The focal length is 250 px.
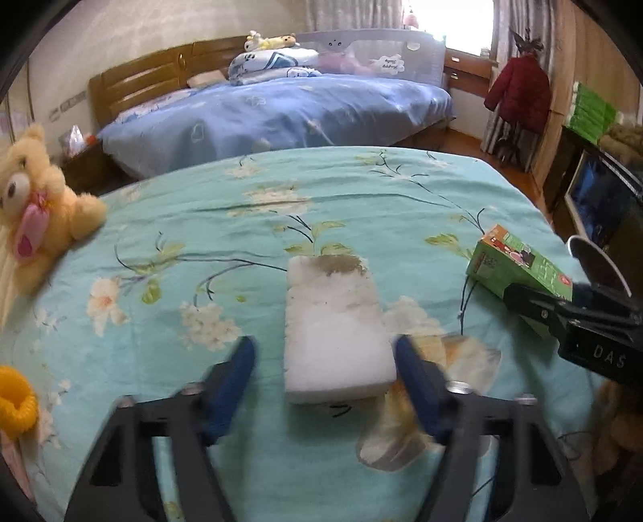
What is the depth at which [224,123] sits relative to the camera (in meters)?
0.345

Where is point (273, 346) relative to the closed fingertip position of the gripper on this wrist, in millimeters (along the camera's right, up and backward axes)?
(-29, -4, -2)

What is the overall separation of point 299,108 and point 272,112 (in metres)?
0.066

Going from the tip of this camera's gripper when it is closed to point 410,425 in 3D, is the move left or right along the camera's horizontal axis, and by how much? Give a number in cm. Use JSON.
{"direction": "right", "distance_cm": 4.2}

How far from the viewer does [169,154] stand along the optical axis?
14.23 inches

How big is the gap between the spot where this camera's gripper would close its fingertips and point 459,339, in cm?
8.1

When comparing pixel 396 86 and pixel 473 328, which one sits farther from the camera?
pixel 396 86

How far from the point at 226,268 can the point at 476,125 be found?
270.7 cm

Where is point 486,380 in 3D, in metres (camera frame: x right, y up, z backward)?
(0.093, -0.060, -0.113)

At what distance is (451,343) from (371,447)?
0.247 ft

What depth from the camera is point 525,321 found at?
0.136 m

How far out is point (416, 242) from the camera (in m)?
0.188

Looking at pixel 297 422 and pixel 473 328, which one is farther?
pixel 473 328

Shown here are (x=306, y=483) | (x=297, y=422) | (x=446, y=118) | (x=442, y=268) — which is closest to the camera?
(x=306, y=483)

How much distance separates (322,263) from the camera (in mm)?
136

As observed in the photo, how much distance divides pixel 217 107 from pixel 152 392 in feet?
1.592

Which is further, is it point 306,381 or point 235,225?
point 235,225

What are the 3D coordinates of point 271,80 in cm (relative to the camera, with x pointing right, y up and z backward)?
(-33.8, 122.3, -116.7)

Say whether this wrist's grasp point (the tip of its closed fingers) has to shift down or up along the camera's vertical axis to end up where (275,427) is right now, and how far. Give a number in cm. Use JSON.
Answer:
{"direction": "down", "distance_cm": 3.9}

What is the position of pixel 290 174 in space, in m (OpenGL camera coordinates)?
(-0.040, 0.114, -0.261)

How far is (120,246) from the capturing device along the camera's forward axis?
0.636 feet

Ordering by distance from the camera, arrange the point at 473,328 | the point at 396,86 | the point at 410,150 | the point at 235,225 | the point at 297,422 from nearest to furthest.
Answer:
the point at 297,422, the point at 473,328, the point at 235,225, the point at 410,150, the point at 396,86

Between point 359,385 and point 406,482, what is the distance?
59 millimetres

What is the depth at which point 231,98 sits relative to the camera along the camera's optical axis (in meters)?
0.391

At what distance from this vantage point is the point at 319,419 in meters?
0.107

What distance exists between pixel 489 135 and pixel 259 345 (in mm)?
2543

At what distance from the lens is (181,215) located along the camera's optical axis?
220 millimetres
